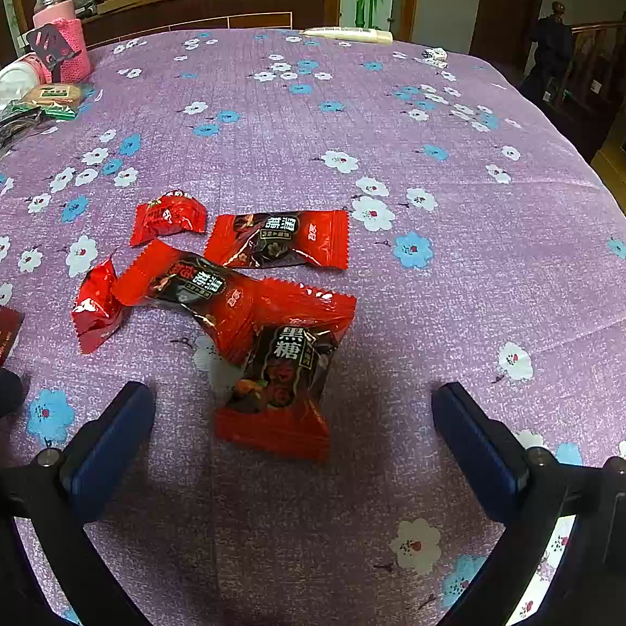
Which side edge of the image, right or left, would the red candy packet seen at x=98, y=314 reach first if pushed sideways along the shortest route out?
Left
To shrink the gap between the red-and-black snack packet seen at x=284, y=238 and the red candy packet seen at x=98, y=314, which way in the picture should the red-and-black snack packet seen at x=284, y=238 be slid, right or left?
Left
